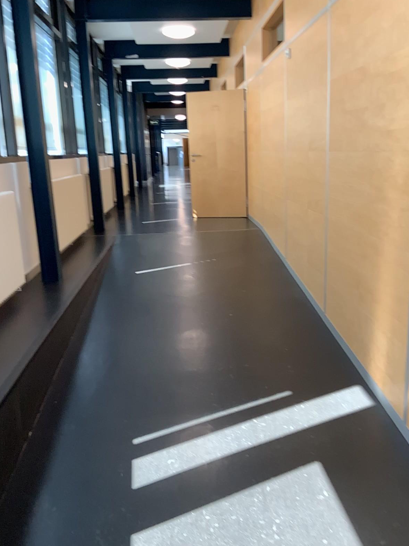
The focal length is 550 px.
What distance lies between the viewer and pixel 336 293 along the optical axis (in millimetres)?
4096

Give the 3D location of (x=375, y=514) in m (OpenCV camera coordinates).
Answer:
(0.74, 1.04, 2.36)

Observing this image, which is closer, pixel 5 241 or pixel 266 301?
pixel 5 241

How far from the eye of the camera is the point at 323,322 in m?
4.48

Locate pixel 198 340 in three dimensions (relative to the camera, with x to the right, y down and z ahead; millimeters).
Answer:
(-46, 512, 4211)

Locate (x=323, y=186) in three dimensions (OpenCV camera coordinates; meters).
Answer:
(0.92, -0.67, 4.30)

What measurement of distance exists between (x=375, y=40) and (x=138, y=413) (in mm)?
2500

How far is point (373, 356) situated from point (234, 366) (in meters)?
0.94

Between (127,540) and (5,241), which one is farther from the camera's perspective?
(5,241)

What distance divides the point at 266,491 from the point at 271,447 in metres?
0.35

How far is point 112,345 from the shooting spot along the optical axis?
417cm

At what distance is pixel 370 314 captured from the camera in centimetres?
333

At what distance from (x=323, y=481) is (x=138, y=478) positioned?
2.92 ft

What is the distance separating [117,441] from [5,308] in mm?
1549

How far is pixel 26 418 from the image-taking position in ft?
9.78

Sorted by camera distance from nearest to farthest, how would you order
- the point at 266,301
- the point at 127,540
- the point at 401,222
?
1. the point at 127,540
2. the point at 401,222
3. the point at 266,301

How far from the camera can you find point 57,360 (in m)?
3.80

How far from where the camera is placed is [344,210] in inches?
150

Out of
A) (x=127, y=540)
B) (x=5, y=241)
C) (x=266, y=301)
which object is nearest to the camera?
(x=127, y=540)

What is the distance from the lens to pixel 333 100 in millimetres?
3912

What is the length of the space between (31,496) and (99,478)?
317 mm

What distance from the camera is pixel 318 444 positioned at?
289 centimetres
